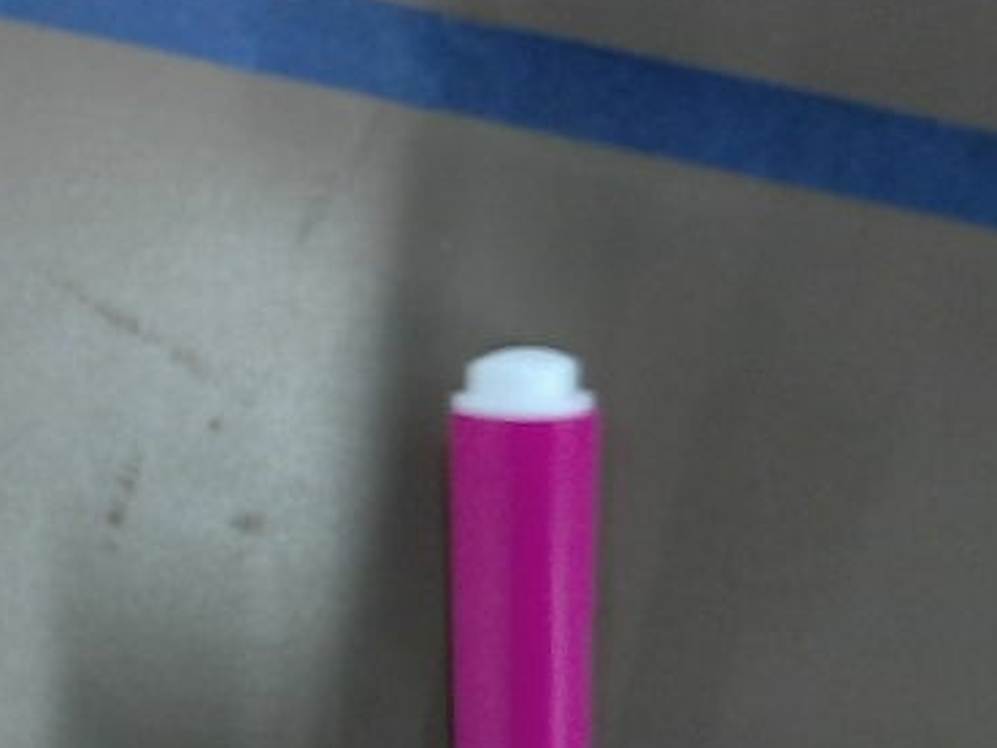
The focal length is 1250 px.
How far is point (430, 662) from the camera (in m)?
0.149
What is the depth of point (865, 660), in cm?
15.1
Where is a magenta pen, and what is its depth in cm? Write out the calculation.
Position in the image: (522, 425)
Opposite edges: (455, 738), (587, 738)
Apparent size = 587 - 455 = 132 px
Actual size: about 1.5 cm
Depth = focal length * actual size / apparent size = 1250 * 1.5 / 132 = 14.2 cm
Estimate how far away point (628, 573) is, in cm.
14.8
